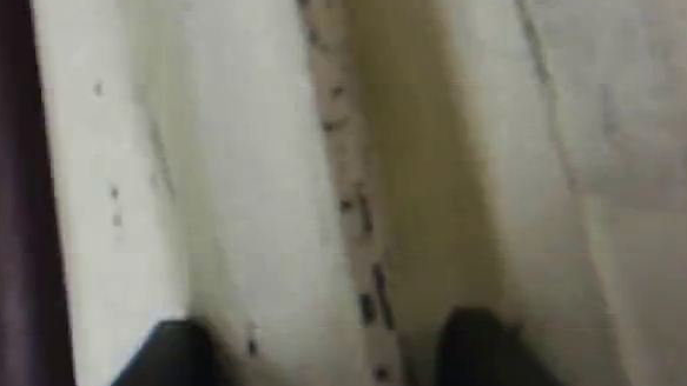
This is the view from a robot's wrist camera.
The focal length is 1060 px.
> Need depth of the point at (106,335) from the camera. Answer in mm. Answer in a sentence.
The distance from the camera to the point at (106,335) comes out to 134 millimeters.
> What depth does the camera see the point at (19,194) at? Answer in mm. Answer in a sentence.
From the viewpoint of this photo, the point at (19,194) is 141 millimeters away.
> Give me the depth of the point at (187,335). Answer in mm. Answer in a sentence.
Measured from the camera, the point at (187,335) is 111 millimeters away.
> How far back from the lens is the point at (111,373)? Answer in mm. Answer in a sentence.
The range from the camera to the point at (111,373) is 132 millimeters.
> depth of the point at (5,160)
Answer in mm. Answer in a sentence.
In this image, the depth of the point at (5,160) is roughly 142 millimeters.
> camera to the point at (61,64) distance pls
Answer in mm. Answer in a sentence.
The camera is separated from the point at (61,64) by 140 millimeters.
